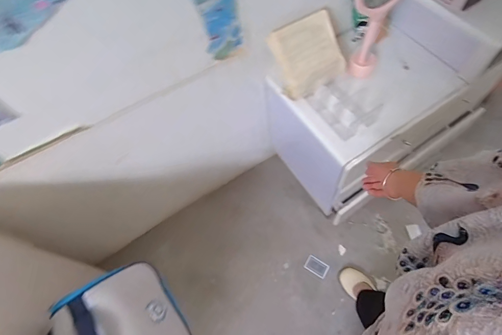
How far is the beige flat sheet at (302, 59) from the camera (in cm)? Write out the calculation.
Endpoints: (288, 24), (314, 92)
True size ≈ 21.3 cm
Size in the image = √((314 − 288)² + (92 − 24)²) = 73 px
Focal length ≈ 330 px
Depth = focal length × true size / size in the image = 330 × 21.3 / 73 = 96.3 cm
